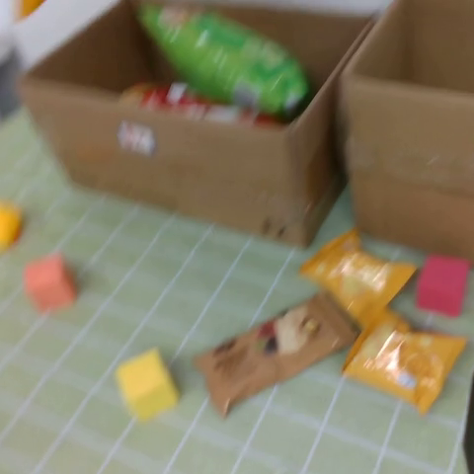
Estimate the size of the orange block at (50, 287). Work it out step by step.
Real size ≈ 4.9 cm
Edges: (41, 259), (57, 308)
Size in the image = √((57 - 41)² + (308 - 259)²) = 52 px
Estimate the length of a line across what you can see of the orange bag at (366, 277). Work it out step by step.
Real size ≈ 8.2 cm
Edges: (328, 244), (392, 299)
Size in the image = √((392 - 328)² + (299 - 244)²) = 84 px
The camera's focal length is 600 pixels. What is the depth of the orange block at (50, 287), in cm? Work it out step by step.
Depth = focal length × real size / size in the image = 600 × 4.9 / 52 = 56.5 cm
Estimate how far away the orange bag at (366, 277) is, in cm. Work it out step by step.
Depth = focal length × real size / size in the image = 600 × 8.2 / 84 = 58.6 cm
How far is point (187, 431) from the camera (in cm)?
48.1
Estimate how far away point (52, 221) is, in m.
0.660
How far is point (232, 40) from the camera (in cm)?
63.0
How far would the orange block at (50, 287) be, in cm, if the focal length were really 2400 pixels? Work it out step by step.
Depth = focal length × real size / size in the image = 2400 × 4.9 / 52 = 226.2 cm
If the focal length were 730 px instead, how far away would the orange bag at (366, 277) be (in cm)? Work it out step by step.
Depth = focal length × real size / size in the image = 730 × 8.2 / 84 = 71.3 cm
